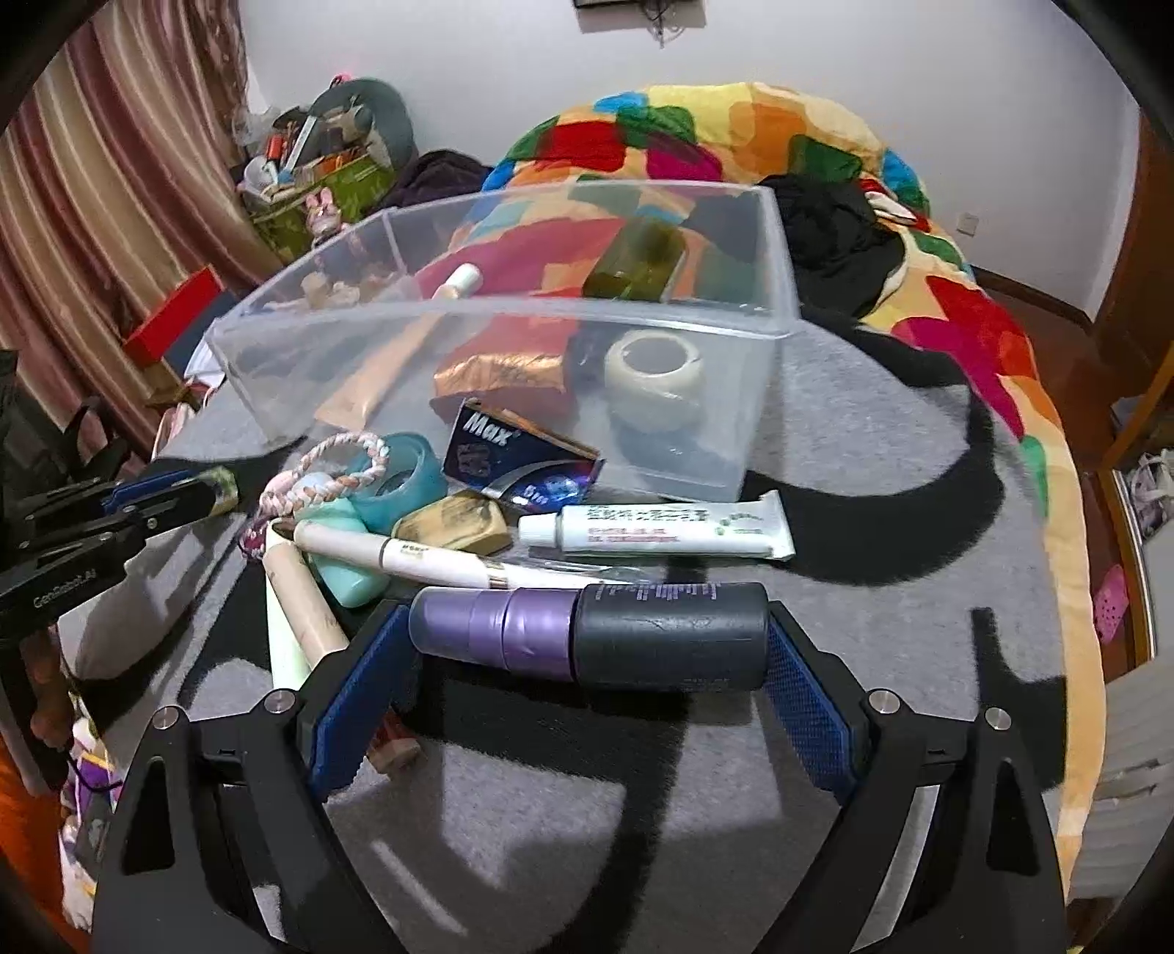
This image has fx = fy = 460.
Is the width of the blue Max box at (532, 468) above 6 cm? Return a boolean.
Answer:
false
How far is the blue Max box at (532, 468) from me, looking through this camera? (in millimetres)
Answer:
144 mm
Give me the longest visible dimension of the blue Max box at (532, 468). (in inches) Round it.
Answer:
2 in
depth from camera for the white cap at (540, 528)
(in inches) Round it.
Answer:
5 in
